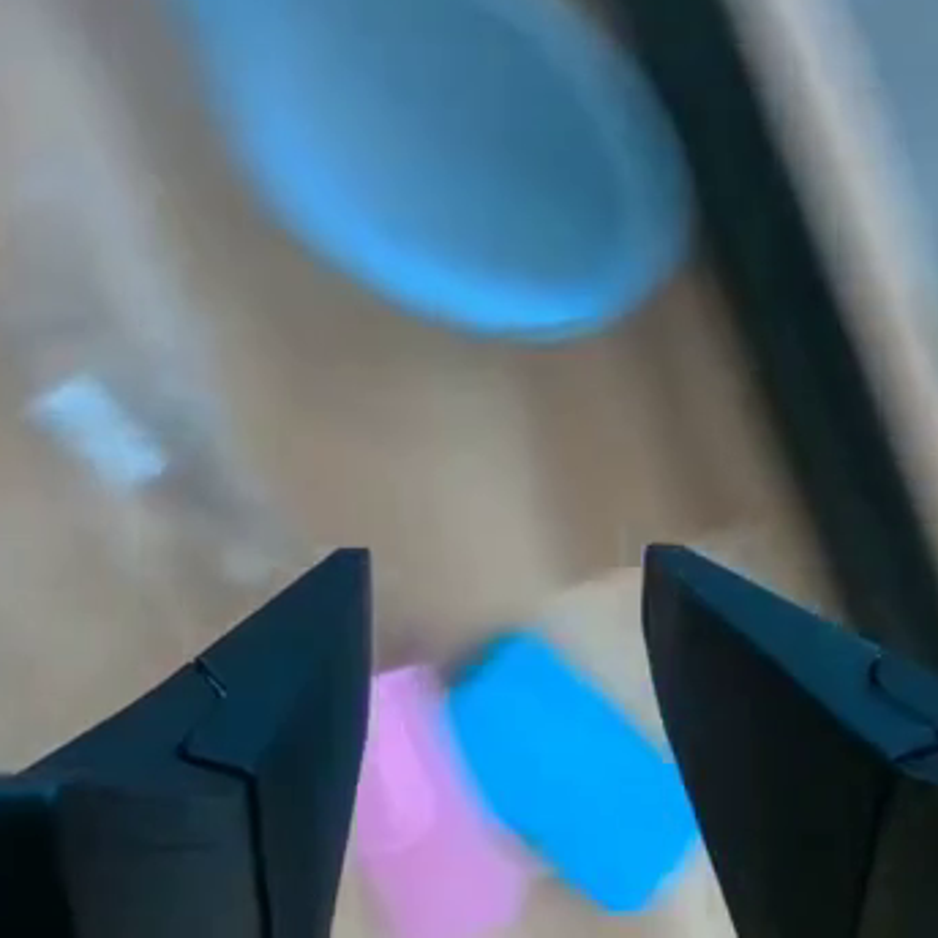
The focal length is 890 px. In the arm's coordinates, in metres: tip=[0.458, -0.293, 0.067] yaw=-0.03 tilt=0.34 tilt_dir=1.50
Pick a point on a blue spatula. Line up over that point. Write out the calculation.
Blue spatula: pixel (568, 748)
Where the gripper would land: (490, 529)
Error right in the picture ≈ 0.015 m
Error up in the picture ≈ -0.044 m
Picture right, in the arm's axes = (cos(yaw), sin(yaw)) = (cos(-0.03), sin(-0.03)) = (1.000, -0.030)
Picture up, in the arm's axes = (-sin(yaw), cos(yaw)) = (0.030, 1.000)
Move = error right · picture right + error up · picture up = 0.015 · (1.000, -0.030) + (-0.044) · (0.030, 1.000) = (0.014, -0.044) m
Target = tip + move = (0.458, -0.293) + (0.014, -0.044) = (0.472, -0.337) m
Length of the move = √(0.014² + (-0.044)²) = 0.046 m
Lined up before moving (within 0.02 m)? 0.046 ≥ 0.02, so no
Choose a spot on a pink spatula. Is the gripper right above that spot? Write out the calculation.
Pink spatula: pixel (402, 756)
Where the gripper would land: (490, 529)
Error right in the picture ≈ -0.017 m
Error up in the picture ≈ -0.044 m
Picture right, in the arm's axes = (cos(yaw), sin(yaw)) = (cos(-0.03), sin(-0.03)) = (1.000, -0.030)
Picture up, in the arm's axes = (-sin(yaw), cos(yaw)) = (0.030, 1.000)
Move = error right · picture right + error up · picture up = -0.017 · (1.000, -0.030) + (-0.044) · (0.030, 1.000) = (-0.018, -0.043) m
Target = tip + move = (0.458, -0.293) + (-0.018, -0.043) = (0.440, -0.336) m
Length of the move = √((-0.018)² + (-0.043)²) = 0.047 m
Lined up (within 0.02 m)? 0.047 ≥ 0.02, so no
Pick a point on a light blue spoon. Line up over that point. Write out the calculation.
Light blue spoon: pixel (421, 145)
Where the gripper would land: (490, 529)
Error right in the picture ≈ -0.014 m
Error up in the picture ≈ 0.070 m
Picture right, in the arm's axes = (cos(yaw), sin(yaw)) = (cos(-0.03), sin(-0.03)) = (1.000, -0.030)
Picture up, in the arm's axes = (-sin(yaw), cos(yaw)) = (0.030, 1.000)
Move = error right · picture right + error up · picture up = -0.014 · (1.000, -0.030) + 0.070 · (0.030, 1.000) = (-0.012, 0.070) m
Target = tip + move = (0.458, -0.293) + (-0.012, 0.070) = (0.446, -0.223) m
Length of the move = √((-0.012)² + 0.070²) = 0.071 m
Lined up before moving (within 0.02 m)? 0.071 ≥ 0.02, so no
